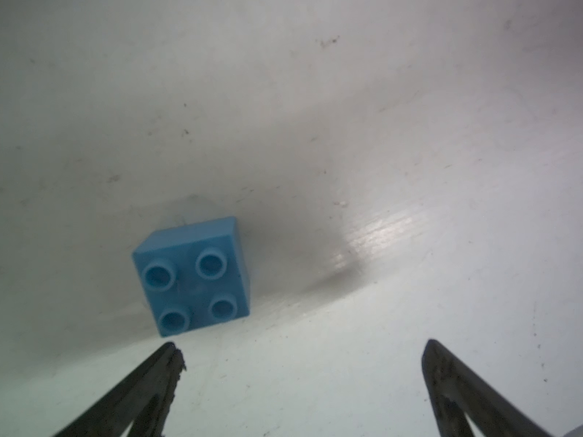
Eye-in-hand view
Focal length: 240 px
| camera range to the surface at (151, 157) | 3.5 in |
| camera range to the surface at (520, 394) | 6.5 in |
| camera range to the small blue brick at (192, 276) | 3.3 in |
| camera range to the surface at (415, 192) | 4.2 in |
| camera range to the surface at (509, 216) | 4.7 in |
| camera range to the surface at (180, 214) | 3.8 in |
